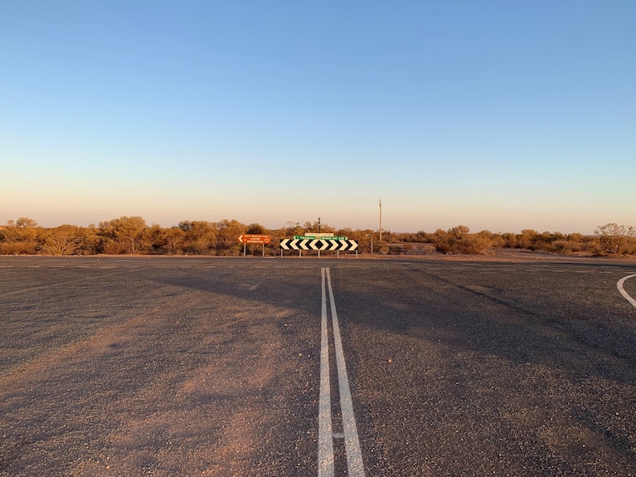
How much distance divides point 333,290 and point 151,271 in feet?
28.0

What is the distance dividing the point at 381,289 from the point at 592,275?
9.91m

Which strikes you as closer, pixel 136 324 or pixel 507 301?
pixel 136 324

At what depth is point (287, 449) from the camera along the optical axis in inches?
133

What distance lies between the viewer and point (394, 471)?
10.1ft

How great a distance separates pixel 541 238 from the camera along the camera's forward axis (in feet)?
182

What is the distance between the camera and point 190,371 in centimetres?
524

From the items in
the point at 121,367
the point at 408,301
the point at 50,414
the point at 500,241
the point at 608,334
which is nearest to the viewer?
the point at 50,414

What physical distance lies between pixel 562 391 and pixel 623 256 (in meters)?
38.3

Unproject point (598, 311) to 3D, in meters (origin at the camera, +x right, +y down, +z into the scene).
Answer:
(6.19, 1.62, 9.38)

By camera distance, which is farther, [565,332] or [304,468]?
[565,332]

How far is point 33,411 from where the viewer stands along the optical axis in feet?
13.3

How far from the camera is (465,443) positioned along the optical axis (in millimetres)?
3497

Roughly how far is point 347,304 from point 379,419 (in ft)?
20.2

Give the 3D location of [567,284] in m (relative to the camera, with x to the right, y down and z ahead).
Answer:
(7.95, 1.49, 13.51)

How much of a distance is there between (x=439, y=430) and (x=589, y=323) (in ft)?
20.4

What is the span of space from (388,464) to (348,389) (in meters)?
1.46

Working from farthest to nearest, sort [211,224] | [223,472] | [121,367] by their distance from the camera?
[211,224] → [121,367] → [223,472]

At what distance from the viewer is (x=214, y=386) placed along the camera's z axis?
4.74m

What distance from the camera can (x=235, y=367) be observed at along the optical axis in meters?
5.41

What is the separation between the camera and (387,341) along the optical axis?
6.72m

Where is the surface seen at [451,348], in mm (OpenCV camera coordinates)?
(2010, 1667, 6352)

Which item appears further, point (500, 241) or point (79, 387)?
point (500, 241)
